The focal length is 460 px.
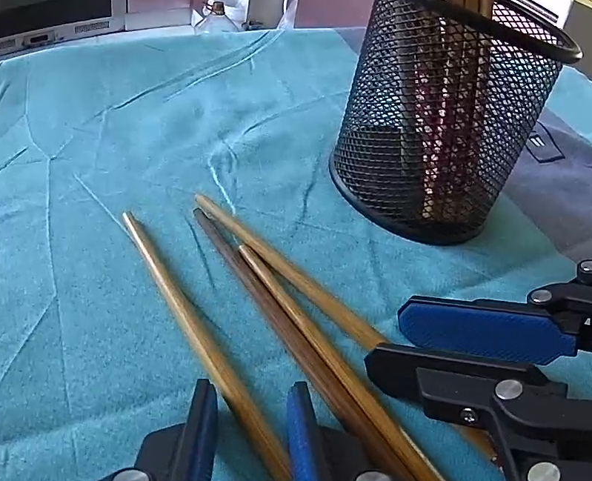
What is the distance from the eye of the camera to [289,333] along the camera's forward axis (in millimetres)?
145

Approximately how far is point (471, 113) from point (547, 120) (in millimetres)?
236

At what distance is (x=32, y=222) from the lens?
0.514 ft

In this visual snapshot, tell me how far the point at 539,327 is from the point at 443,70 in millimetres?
89

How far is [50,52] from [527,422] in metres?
0.294

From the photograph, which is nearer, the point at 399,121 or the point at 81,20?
the point at 399,121

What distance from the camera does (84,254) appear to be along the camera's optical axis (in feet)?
0.497

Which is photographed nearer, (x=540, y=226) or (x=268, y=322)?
(x=268, y=322)

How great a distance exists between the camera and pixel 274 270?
0.165 m

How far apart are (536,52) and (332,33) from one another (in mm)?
232

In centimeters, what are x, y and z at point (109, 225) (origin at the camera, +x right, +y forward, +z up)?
(-7.1, 16.4, 0.7)

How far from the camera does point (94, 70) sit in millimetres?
235

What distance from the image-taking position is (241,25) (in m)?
1.715

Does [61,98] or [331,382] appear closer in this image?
[331,382]

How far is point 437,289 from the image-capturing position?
174mm

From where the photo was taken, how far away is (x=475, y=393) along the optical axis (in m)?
0.105

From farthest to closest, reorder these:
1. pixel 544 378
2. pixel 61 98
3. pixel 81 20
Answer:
pixel 81 20 > pixel 61 98 > pixel 544 378

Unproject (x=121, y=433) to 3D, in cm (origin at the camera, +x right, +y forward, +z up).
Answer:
(-4.7, 11.1, -5.3)

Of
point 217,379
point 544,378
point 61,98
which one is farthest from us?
point 61,98

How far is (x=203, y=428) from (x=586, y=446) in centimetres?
8.8

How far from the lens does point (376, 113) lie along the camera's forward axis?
173 millimetres

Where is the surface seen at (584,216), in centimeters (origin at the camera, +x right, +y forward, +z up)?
(17.7, 24.0, 1.8)

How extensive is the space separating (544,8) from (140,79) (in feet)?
2.252
